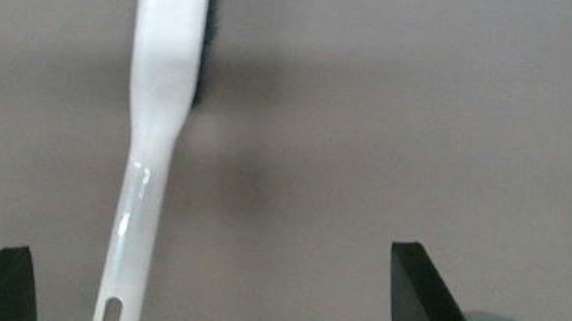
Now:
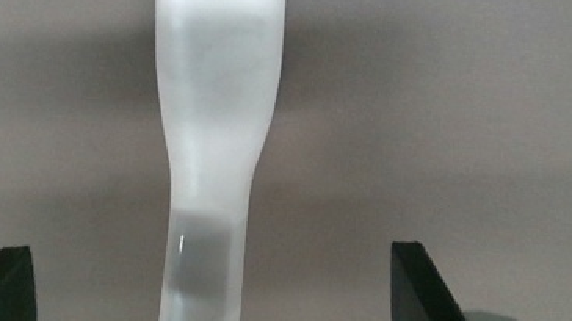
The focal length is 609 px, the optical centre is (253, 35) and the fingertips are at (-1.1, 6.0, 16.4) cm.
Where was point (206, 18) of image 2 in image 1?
[158, 57]
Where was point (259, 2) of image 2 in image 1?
[189, 49]
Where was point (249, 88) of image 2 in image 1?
[176, 97]
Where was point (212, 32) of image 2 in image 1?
[160, 64]
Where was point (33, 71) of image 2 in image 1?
[59, 75]
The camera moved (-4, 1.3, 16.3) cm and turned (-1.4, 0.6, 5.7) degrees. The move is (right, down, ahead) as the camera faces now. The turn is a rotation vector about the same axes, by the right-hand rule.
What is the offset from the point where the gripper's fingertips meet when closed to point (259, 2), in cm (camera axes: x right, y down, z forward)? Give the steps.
Same point in image 1: (189, 49)
Lens distortion: small
Corrected for the turn = (189, 49) rotated by (1.4, -0.6, -5.7) degrees = (184, 41)
Shift in x = 184 - 259 = -75 px
Pixels from centre = 184 - 253 = -69 px
Depth = (focal length · move right - pixels from centre · move ahead) / shift = (609 · (-4) - (-69) · 16.3) / (-75) = (-2436 - (-1124.7)) / (-75) = -1311.3 / (-75) = 17.5 cm
Right of the camera = (x - centre x) · depth / focal length = (259 - 253) · 17.5 / 609 = 0.2 cm
Down from the camera = (y - centre y) · depth / focal length = (2 - 35) · 17.5 / 609 = -0.9 cm
From the fingertips = (right, down, depth) - fingertips = (0.2, -0.9, 17.5) - (-1.1, 6.0, 16.4) = (1.3, -6.9, 1.1) cm
Between the fingers? no
